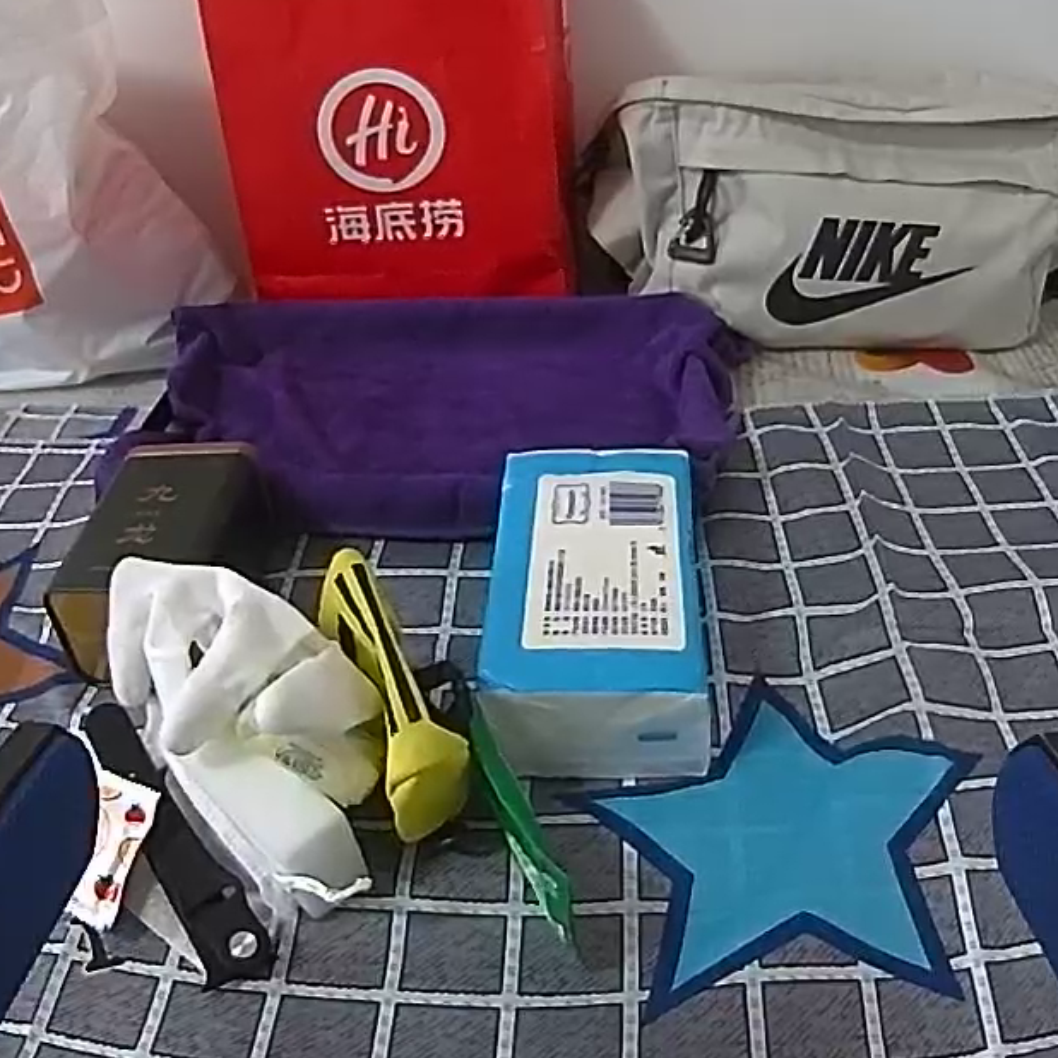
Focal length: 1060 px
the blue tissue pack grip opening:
3.5 inches.
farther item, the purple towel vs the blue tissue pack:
The purple towel.
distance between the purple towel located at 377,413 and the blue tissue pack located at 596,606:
11.0 inches.
